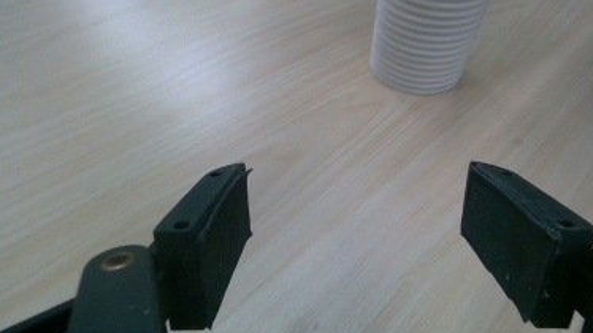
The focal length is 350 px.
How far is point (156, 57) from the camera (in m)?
0.281
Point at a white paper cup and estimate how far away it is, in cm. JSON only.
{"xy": [432, 3], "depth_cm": 20.8}
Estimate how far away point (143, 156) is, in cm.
21.2
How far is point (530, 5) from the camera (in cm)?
36.4
